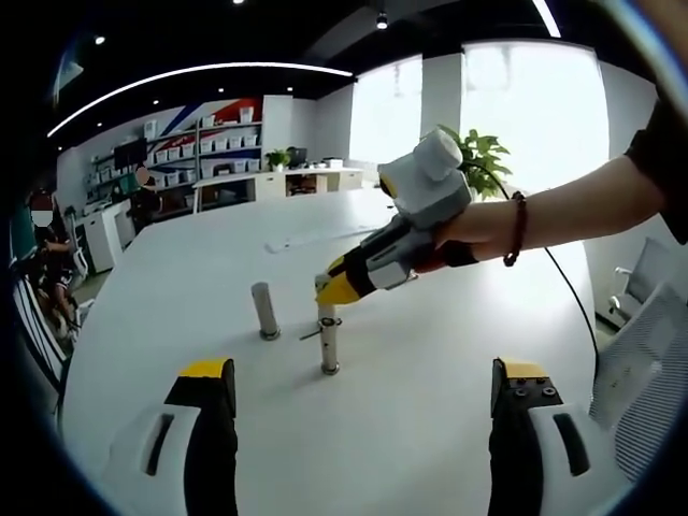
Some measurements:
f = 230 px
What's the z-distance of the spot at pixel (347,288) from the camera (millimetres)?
around 217 millimetres
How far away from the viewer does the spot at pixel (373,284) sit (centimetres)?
around 20.8 centimetres
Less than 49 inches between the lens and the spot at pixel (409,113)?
no
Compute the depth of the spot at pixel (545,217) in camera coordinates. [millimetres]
around 150 millimetres
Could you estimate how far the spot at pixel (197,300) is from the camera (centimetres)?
around 27.9 centimetres
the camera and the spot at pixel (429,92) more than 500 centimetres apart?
no
